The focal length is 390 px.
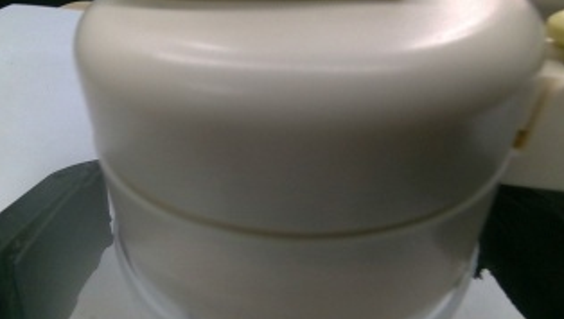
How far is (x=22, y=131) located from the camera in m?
0.229

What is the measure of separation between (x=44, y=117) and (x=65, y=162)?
0.197 ft

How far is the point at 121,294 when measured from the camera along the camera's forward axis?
144 mm

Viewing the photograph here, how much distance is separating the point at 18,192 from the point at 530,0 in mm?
1450

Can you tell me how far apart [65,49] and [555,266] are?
1.240ft

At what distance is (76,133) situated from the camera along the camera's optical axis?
0.229m

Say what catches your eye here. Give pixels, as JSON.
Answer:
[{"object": "cream lid", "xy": [309, 88]}]

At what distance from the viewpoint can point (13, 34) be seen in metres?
0.360

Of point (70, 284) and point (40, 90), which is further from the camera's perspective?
point (40, 90)

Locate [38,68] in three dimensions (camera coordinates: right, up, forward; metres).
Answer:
(-0.200, 0.074, 0.301)

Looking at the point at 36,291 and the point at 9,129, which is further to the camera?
the point at 9,129

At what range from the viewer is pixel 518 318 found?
144mm

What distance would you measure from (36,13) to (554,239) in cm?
50.6

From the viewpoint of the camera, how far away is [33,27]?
0.379m

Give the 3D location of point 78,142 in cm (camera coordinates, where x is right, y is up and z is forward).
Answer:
(-12.1, 1.0, 22.1)

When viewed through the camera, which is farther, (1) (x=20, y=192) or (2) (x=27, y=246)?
(1) (x=20, y=192)

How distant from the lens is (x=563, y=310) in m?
0.073

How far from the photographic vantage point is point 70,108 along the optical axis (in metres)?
0.252
